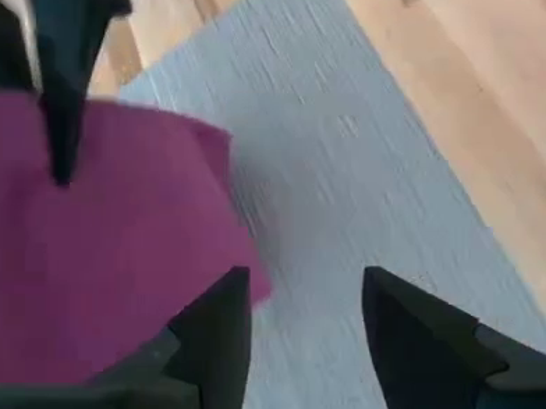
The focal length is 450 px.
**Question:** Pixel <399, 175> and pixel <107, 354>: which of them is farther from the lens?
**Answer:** It's pixel <399, 175>.

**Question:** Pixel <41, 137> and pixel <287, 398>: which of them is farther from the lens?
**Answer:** It's pixel <287, 398>.

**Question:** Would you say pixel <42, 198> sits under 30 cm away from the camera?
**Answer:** yes

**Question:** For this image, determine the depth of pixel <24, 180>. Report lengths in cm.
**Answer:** Its depth is about 15.4 cm.

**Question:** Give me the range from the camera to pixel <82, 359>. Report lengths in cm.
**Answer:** Its depth is about 16.1 cm.

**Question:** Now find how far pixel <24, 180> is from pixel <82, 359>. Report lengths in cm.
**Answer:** About 6.7 cm.

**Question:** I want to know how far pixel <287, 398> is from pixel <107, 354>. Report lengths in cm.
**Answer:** I'd say 14.2 cm.

